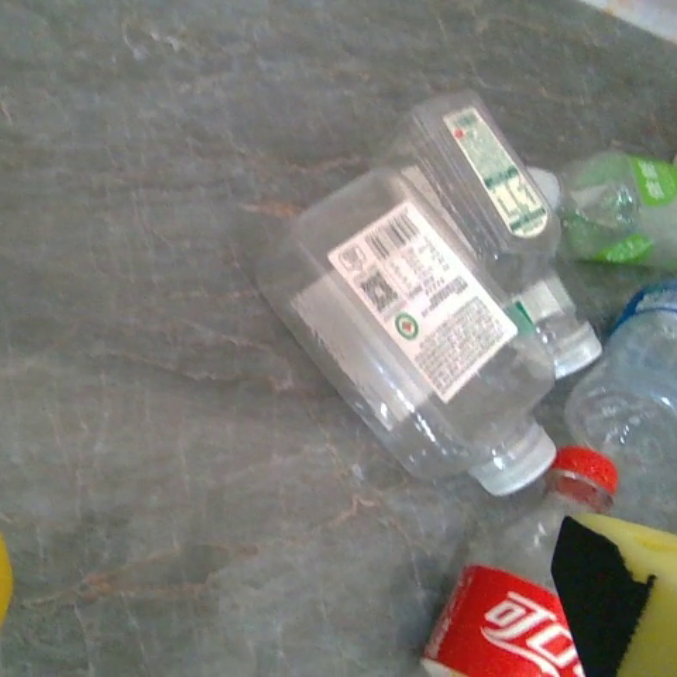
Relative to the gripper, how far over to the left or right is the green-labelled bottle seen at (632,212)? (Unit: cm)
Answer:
Right 20.8 centimetres
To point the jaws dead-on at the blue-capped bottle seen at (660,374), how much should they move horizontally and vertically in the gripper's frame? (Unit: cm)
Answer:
Right 19.0 centimetres, down 6.3 centimetres
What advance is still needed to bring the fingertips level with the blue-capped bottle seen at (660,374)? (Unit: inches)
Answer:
6.8 inches
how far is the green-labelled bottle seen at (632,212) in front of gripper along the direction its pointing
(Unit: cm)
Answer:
25.9 centimetres
